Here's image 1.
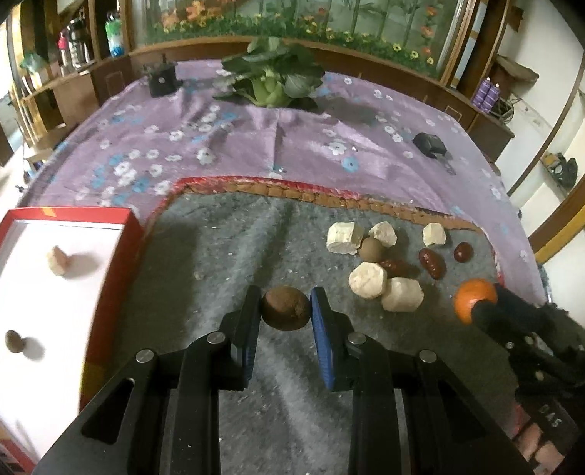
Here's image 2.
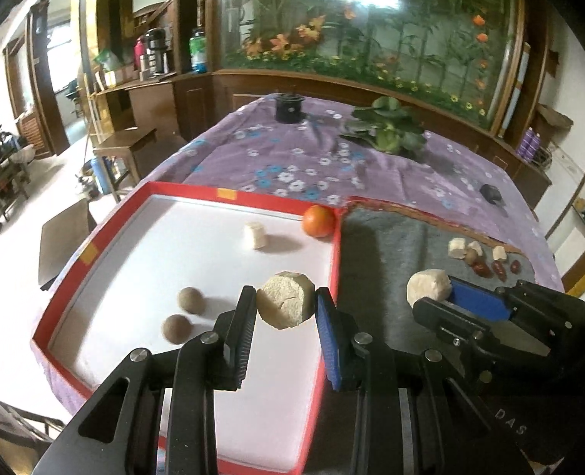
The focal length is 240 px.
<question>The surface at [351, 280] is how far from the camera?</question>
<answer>about 23.1 cm</answer>
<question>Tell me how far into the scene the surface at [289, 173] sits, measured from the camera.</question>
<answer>about 35.7 cm</answer>
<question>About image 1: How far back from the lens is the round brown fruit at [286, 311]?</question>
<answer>about 10.8 cm</answer>
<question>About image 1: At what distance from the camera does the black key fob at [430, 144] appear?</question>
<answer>about 32.0 cm</answer>
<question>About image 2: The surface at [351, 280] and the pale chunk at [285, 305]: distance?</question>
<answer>about 13.7 cm</answer>
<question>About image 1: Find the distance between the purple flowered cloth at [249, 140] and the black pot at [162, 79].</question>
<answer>about 26.1 cm</answer>
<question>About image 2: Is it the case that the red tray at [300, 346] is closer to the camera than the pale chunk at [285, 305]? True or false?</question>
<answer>false</answer>
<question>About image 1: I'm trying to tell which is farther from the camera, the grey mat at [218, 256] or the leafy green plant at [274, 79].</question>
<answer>the leafy green plant</answer>
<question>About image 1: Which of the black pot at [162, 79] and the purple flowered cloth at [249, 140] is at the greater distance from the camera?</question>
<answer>the black pot</answer>
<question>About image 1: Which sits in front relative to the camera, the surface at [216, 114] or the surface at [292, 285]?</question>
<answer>the surface at [292, 285]</answer>
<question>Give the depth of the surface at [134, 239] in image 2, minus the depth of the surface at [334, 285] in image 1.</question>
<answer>5.5 cm</answer>
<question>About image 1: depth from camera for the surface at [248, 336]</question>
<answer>about 8.1 cm</answer>
